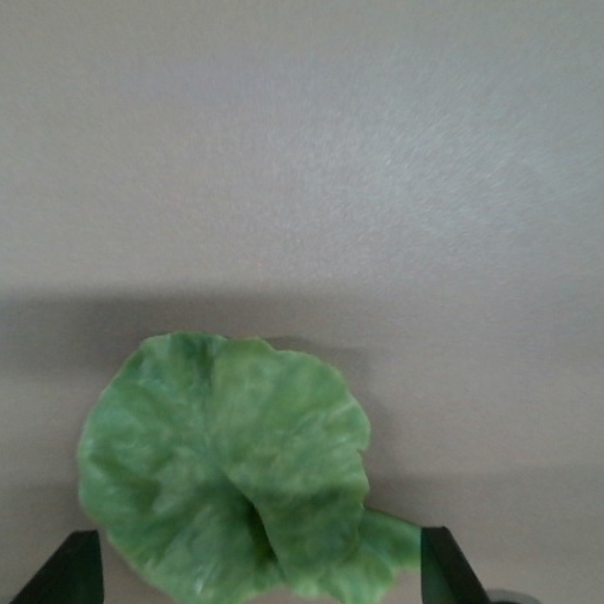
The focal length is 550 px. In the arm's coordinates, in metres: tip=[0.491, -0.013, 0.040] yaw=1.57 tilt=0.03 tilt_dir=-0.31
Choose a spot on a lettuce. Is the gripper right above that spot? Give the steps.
Lettuce: at (226, 471)
Going straight down, the gripper lands at: (268, 491)
Gap right in the image ≈ -0.016 m
Gap up in the image ≈ 0.007 m
Image right, in the arm's axes = (cos(yaw), sin(yaw)) = (cos(1.57), sin(1.57)) = (0.001, 1.000)
Image up, in the arm's axes = (-sin(yaw), cos(yaw)) = (-1.000, 0.001)
Move = gap right × image right + gap up × image up = -0.016 × (0.001, 1.000) + 0.007 × (-1.000, 0.001) = (-0.007, -0.016) m
Target = tip + move = (0.491, -0.013) + (-0.007, -0.016) = (0.484, -0.029) m
Length of the move = √((-0.007)² + (-0.016)²) = 0.017 m
Lined up (within 0.02 m)? 0.017 < 0.02, so yes
